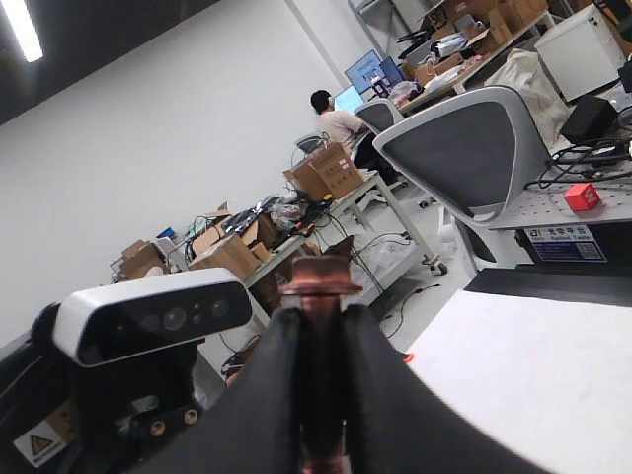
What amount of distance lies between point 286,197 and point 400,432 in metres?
2.974

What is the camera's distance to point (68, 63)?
13.835 ft

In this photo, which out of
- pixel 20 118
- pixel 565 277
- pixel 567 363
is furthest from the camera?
pixel 20 118

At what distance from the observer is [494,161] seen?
1316 mm

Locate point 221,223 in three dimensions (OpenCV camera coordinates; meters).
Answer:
(-0.686, 0.050, 3.311)

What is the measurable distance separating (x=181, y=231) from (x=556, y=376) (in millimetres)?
4249

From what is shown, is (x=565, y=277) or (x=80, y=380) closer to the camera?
(x=80, y=380)

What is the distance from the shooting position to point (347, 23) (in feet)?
16.958

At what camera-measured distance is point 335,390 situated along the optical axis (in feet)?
0.330

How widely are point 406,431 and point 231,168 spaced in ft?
15.633

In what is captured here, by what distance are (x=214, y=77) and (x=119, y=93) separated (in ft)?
2.883

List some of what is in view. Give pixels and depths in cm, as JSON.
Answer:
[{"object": "copper bolt", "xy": [318, 337], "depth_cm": 10.4}]

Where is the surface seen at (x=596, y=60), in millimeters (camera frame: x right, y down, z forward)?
(1976, -1118, 3509)

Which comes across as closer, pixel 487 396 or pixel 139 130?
pixel 487 396

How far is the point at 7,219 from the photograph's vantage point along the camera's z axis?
406.1 cm

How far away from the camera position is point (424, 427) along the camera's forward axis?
6.8cm

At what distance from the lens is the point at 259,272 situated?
264.1cm

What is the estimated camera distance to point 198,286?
20.4 cm
